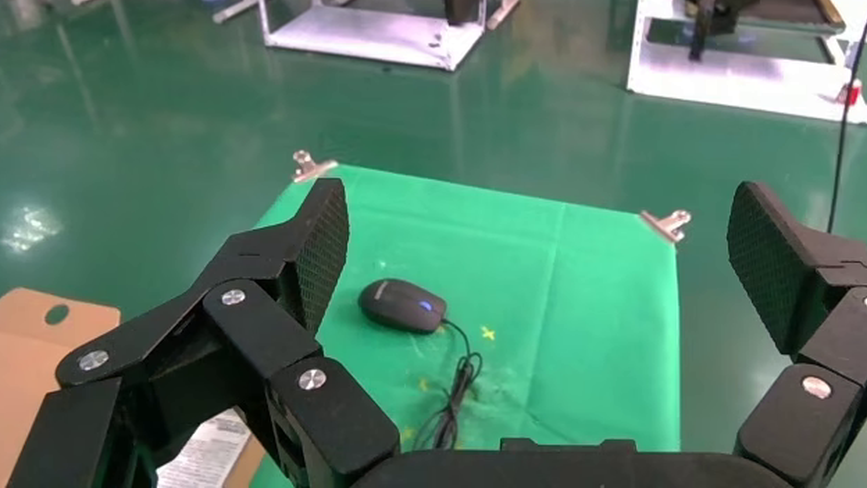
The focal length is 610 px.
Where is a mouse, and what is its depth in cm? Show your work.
Pixel: (395, 301)
Opposite edges: (361, 293), (444, 318)
Size in pixels = sqrt((444 - 361)^2 + (318 - 293)^2) = 87 px
Physical size ≈ 9.5 cm
Depth = focal length * physical size / size in pixels = 610 * 9.5 / 87 = 66.6 cm
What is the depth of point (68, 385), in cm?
8.7
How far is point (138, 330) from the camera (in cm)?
9.8
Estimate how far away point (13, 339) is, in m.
0.652
